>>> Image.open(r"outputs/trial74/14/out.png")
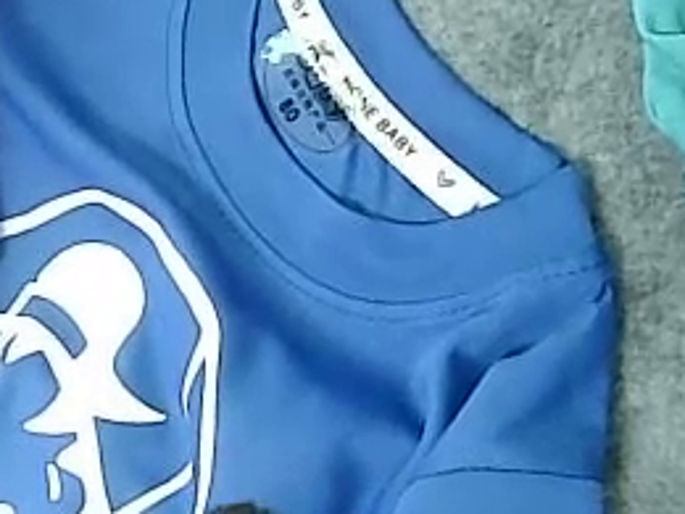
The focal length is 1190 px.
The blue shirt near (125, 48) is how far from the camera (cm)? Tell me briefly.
Depth: 32.4 cm.

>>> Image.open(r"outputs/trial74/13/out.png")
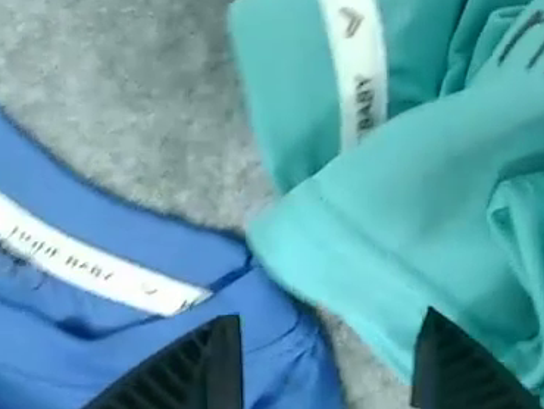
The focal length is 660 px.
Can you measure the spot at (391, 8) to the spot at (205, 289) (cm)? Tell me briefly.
I'd say 8.8 cm.

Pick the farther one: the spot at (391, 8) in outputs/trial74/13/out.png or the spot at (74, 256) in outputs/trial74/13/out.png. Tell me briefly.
The spot at (74, 256) in outputs/trial74/13/out.png is further away.

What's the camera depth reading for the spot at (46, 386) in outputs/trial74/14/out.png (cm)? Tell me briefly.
It's roughly 29.7 cm from the lens.

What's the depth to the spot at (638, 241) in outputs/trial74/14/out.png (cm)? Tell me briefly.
I'd estimate 28.0 cm.

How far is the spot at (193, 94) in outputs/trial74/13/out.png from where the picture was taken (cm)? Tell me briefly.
Somewhere near 16.2 cm.

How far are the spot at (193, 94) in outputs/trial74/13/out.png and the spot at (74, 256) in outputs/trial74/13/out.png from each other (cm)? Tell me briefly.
I get 5.3 cm.

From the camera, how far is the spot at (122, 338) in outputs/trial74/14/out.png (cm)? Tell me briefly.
30.2 cm or so.

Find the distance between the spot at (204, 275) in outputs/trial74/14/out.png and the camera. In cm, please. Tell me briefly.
It's about 28.9 cm away.

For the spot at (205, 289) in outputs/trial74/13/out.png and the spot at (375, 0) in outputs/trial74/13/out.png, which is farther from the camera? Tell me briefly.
I think the spot at (205, 289) in outputs/trial74/13/out.png.

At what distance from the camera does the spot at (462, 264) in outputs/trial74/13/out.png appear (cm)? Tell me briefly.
13.8 cm or so.

